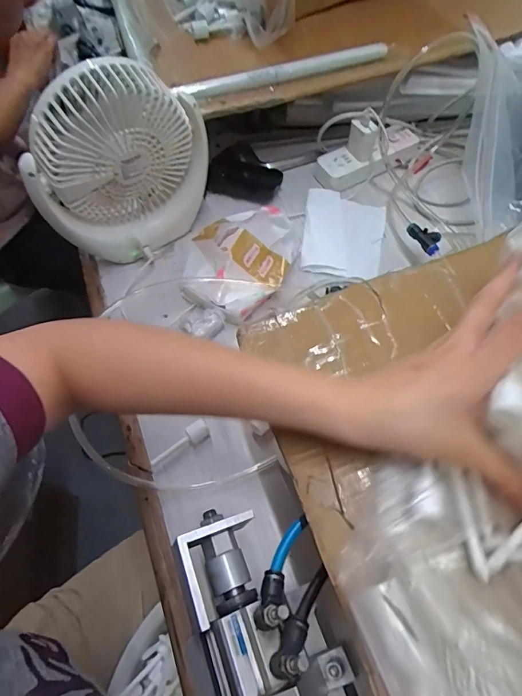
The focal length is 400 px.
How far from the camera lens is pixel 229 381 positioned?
0.852 ft

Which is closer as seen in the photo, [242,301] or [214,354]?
[214,354]

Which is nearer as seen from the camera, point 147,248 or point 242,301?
point 242,301

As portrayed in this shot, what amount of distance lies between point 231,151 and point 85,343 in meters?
0.491

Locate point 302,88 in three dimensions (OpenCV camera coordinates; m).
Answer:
(0.055, -0.344, 0.537)

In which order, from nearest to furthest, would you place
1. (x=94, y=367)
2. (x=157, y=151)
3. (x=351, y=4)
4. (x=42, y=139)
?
(x=94, y=367) < (x=42, y=139) < (x=157, y=151) < (x=351, y=4)

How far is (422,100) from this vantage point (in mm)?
620

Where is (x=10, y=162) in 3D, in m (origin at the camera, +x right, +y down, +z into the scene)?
(-0.467, -0.347, 0.755)

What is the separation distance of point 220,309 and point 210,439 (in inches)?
5.93

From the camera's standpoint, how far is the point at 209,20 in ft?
1.887

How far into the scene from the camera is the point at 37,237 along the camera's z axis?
850 mm

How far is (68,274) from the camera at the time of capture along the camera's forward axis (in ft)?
2.923

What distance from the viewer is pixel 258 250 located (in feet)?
1.611

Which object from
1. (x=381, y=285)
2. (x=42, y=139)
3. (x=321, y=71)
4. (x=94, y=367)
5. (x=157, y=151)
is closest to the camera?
(x=94, y=367)

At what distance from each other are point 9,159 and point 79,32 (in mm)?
261

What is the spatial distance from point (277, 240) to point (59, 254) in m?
0.602

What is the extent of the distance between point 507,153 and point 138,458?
1.954 feet

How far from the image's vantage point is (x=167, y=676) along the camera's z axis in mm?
460

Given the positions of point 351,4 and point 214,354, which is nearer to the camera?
point 214,354

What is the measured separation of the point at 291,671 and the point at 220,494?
6.93 inches

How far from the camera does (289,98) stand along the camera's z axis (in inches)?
21.19

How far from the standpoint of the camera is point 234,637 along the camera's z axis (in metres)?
0.257

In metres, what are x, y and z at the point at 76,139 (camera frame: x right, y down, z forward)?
(-0.178, -0.201, 0.391)
